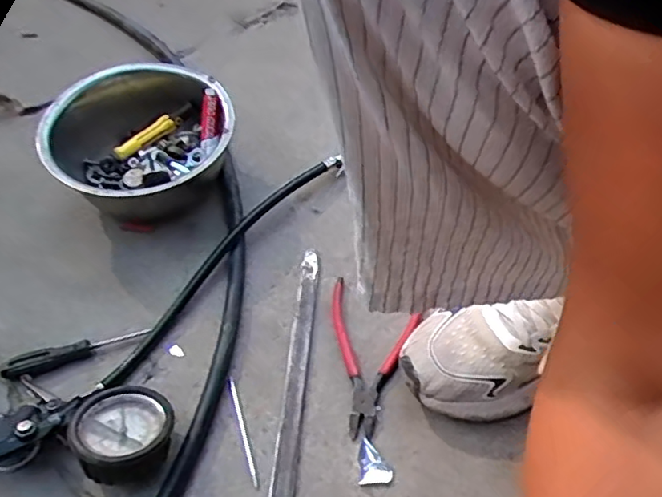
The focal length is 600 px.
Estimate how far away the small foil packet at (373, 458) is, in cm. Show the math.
Edge pixels: (366, 436), (366, 486)
Physical span ≈ 3.9 cm
Span in pixels = 486 - 436 = 50 px
Distance from the camera = focal length · physical span / span in pixels = 600 · 3.9 / 50 = 46.8 cm
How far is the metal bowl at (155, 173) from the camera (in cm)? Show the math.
Edge pixels: (34, 138), (232, 138)
Physical span ≈ 20.6 cm
Span in pixels = 232 - 34 = 198 px
Distance from the camera = focal length · physical span / span in pixels = 600 · 20.6 / 198 = 62.4 cm
